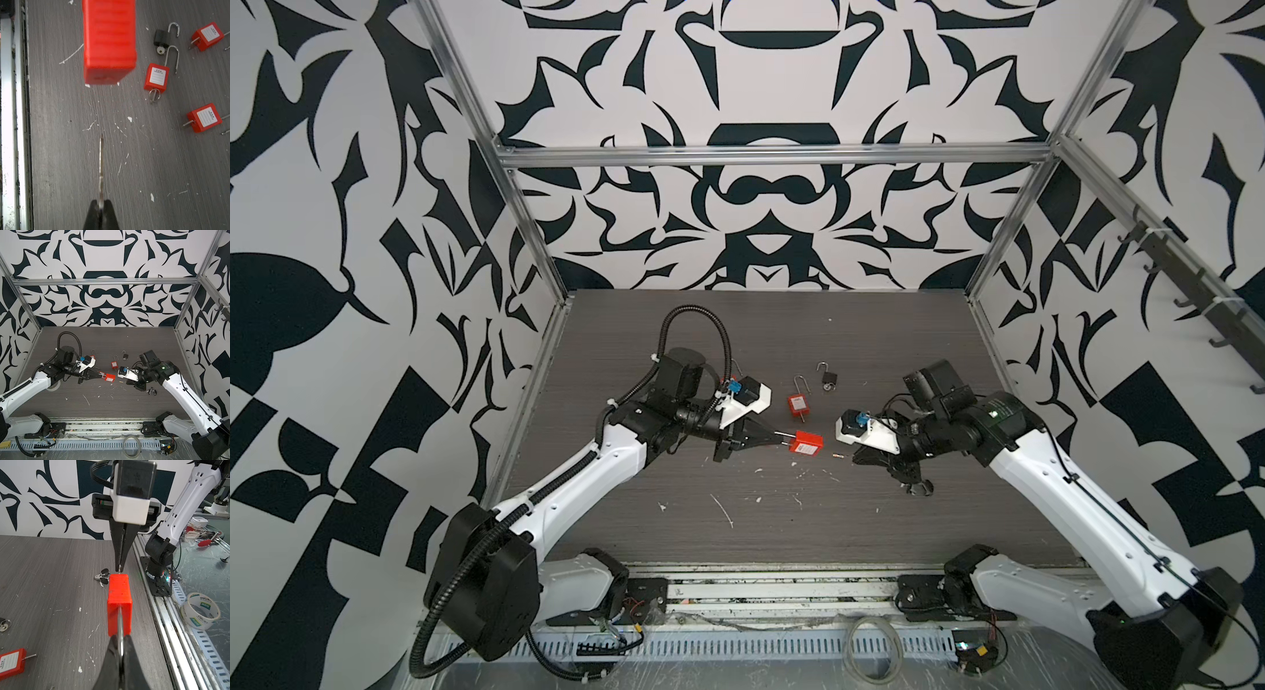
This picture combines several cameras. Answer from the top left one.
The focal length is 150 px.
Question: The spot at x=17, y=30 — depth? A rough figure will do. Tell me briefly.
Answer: From the lens, the spot at x=17, y=30 is about 0.32m away.

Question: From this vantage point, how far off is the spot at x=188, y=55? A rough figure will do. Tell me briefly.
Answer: The spot at x=188, y=55 sits 0.35m from the camera.

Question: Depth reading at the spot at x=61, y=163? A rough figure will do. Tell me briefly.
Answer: In camera coordinates, the spot at x=61, y=163 has a depth of 0.27m.

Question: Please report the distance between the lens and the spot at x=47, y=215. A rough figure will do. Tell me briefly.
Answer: The range from the camera to the spot at x=47, y=215 is 0.25m.

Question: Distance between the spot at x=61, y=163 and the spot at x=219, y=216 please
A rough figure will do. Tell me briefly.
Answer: Between the spot at x=61, y=163 and the spot at x=219, y=216, the distance is 0.29m.

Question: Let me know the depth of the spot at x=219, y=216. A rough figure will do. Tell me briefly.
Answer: The depth of the spot at x=219, y=216 is 0.28m.

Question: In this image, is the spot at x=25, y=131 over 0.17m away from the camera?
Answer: yes

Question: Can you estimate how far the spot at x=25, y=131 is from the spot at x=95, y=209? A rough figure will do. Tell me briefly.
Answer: The straight-line distance between the spot at x=95, y=209 and the spot at x=25, y=131 is 0.26m.

